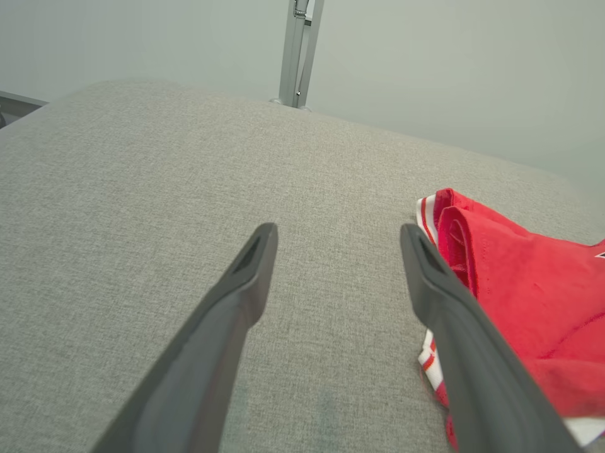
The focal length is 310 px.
- what depth is pixel (22, 267) at
(1) 12.5 cm
(2) 18.9 cm
- (2) 18.9 cm
- Please tell me the depth of pixel (494, 355) as seen from the camera.
(1) 12.6 cm
(2) 5.8 cm
(3) 2.6 cm
- (2) 5.8 cm
- So how far is pixel (494, 355) from pixel (152, 103)?
(1) 83.3 cm
(2) 39.7 cm
(3) 174.5 cm
(4) 19.0 cm
- (2) 39.7 cm
- Estimate, in the real 3D scene, the distance from pixel (429, 83) to pixel (217, 126).
(1) 48.9 cm
(2) 24.7 cm
- (1) 48.9 cm
